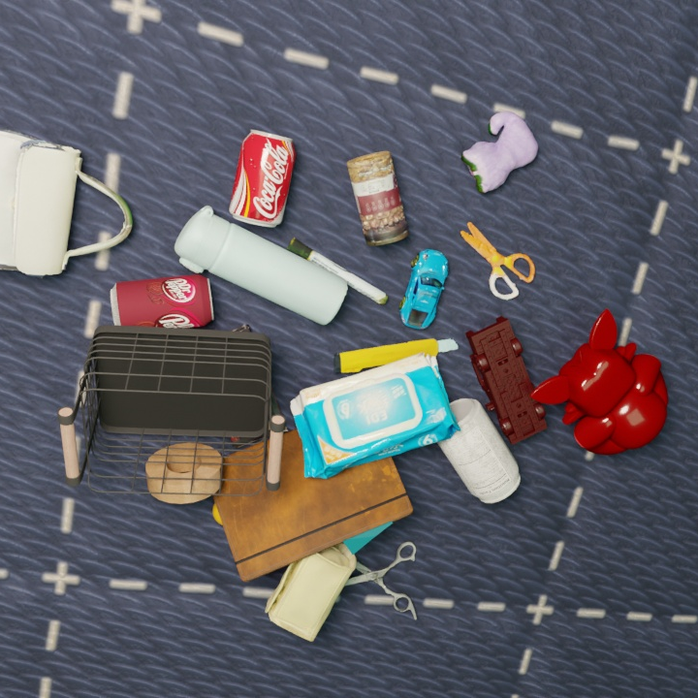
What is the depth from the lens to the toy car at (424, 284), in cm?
116.1
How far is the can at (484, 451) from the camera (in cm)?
122.1
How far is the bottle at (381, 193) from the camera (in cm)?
109.9
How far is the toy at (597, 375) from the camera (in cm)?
122.2
